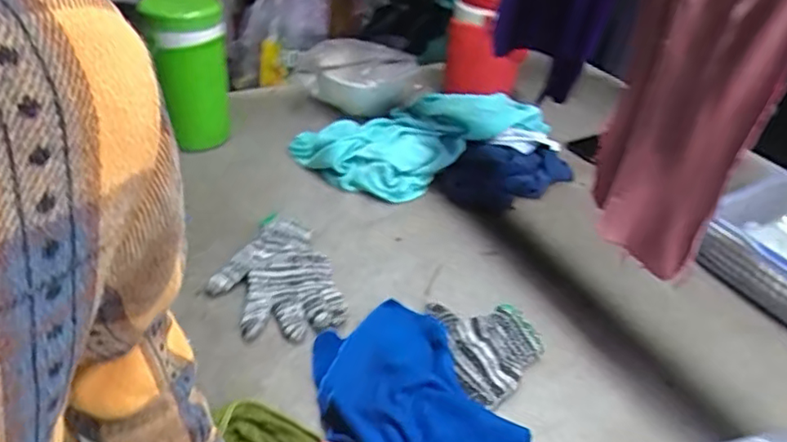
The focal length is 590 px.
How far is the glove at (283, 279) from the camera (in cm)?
74.0
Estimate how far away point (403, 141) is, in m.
0.959
